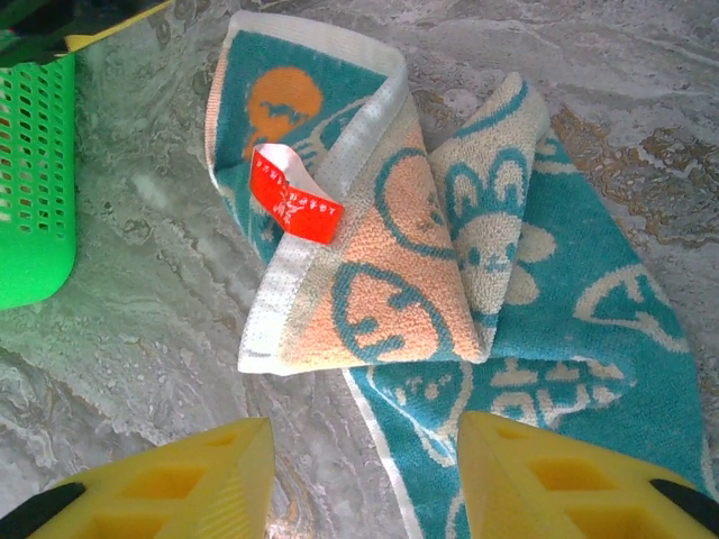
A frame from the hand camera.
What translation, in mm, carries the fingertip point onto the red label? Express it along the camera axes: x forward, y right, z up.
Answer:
(63, -20, 55)
